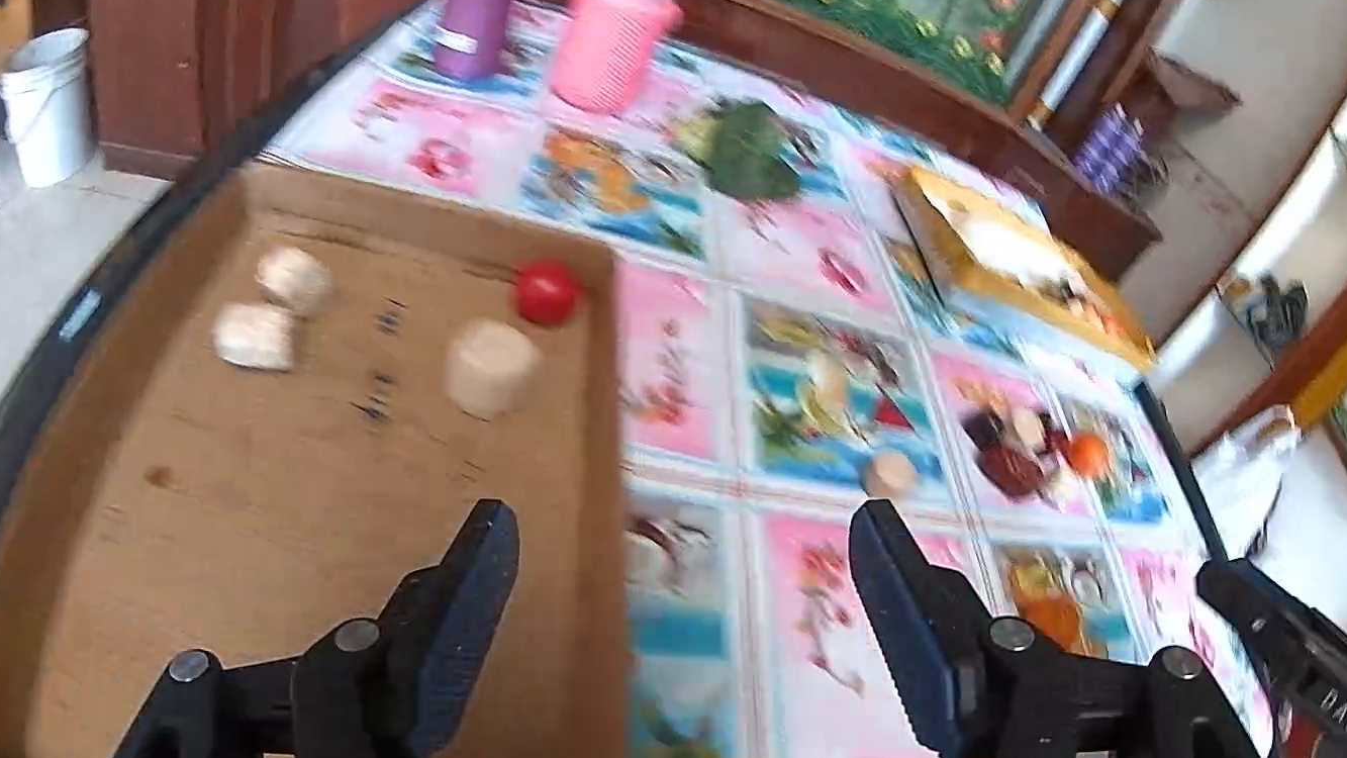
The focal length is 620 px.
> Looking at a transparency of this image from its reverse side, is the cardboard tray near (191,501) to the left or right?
right
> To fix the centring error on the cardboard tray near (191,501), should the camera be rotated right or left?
left
